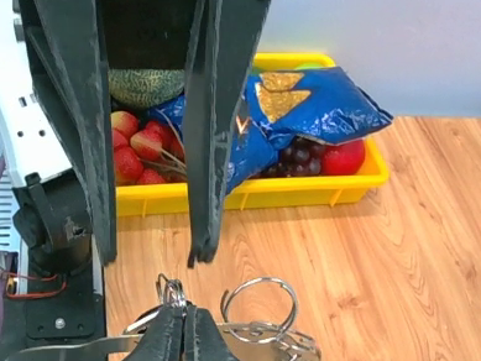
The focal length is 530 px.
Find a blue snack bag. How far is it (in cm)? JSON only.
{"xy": [309, 104], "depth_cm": 63.0}
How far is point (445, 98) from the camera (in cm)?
87.5
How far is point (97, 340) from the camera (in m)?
0.550
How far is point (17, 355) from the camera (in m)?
0.529
